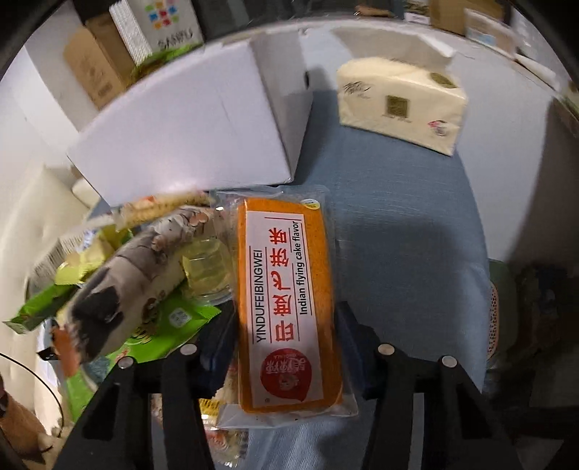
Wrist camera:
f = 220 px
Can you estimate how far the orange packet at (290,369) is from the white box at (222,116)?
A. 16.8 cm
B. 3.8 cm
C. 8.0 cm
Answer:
A.
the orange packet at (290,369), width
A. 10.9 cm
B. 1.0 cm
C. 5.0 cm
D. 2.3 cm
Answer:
C.
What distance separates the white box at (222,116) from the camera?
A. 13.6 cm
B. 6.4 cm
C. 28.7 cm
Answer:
A.
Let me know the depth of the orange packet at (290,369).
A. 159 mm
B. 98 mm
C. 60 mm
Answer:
B.
